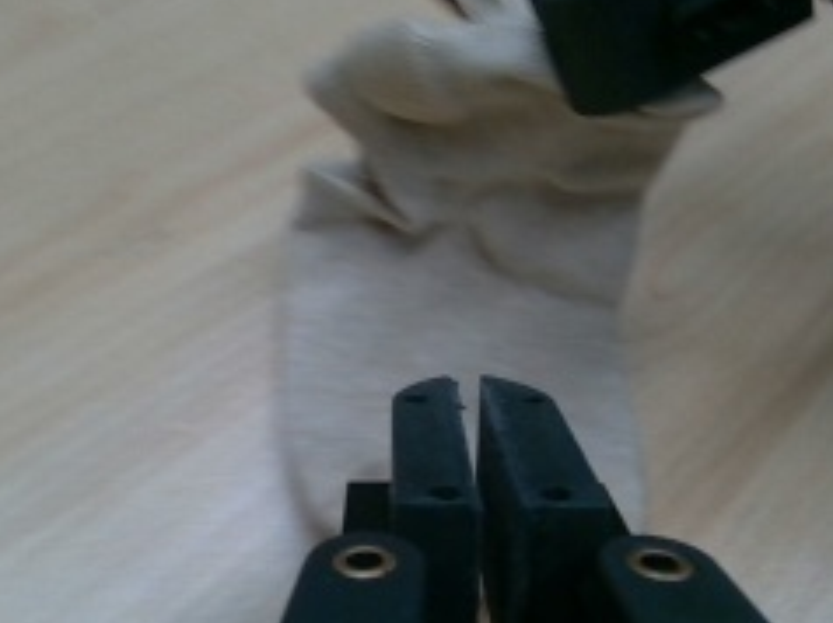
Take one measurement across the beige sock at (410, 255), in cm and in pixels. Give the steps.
True size ≈ 9.0 cm
Opposite edges: (288, 240), (625, 283)
Size in the image = √((625 - 288)² + (283 - 240)²) = 340 px
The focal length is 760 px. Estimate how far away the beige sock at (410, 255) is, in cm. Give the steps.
Distance from the camera = focal length · true size / size in the image = 760 · 9.0 / 340 = 20.1 cm
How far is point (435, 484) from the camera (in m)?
0.081
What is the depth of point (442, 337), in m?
0.190
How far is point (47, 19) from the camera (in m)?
0.268
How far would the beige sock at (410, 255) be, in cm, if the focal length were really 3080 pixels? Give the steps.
Distance from the camera = focal length · true size / size in the image = 3080 · 9.0 / 340 = 81.5 cm
